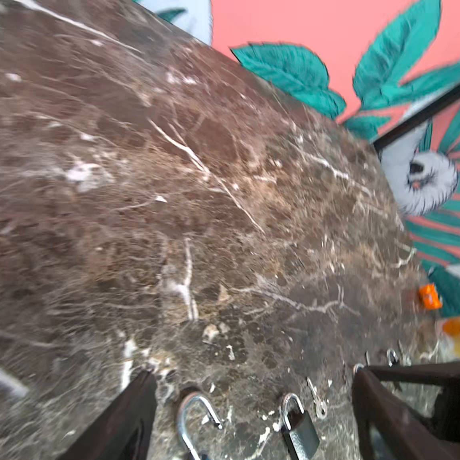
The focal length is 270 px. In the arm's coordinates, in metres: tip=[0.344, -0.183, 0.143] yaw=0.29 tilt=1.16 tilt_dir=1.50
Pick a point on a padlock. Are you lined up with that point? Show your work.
Padlock: pixel (300, 434)
Going straight down, the gripper lands at: (125, 400)
Gap right in the picture ≈ 0.155 m
Gap up in the picture ≈ -0.022 m
Picture right, in the arm's axes = (cos(yaw), sin(yaw)) = (cos(0.29), sin(0.29)) = (0.958, 0.286)
Picture up, in the arm's axes = (-sin(yaw), cos(yaw)) = (-0.286, 0.958)
Move = gap right × picture right + gap up × picture up = 0.155 × (0.958, 0.286) + (-0.022) × (-0.286, 0.958) = (0.155, 0.023) m
Goal = tip + move = (0.344, -0.183) + (0.155, 0.023) = (0.499, -0.160) m
Distance to move = √(0.155² + 0.023²) = 0.157 m
Lined up (within 0.02 m)? 0.157 ≥ 0.02, so no
